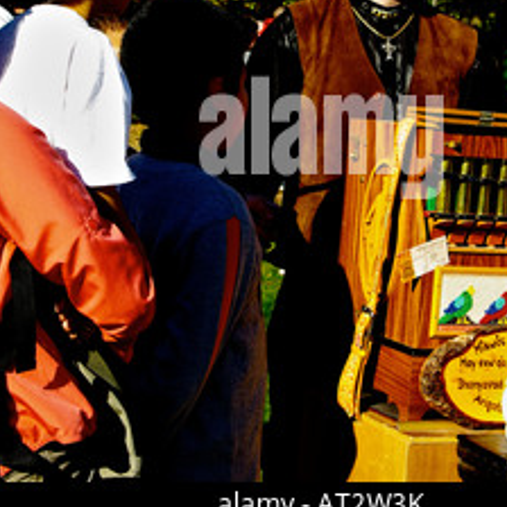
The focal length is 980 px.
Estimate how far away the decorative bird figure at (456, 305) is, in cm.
256.4
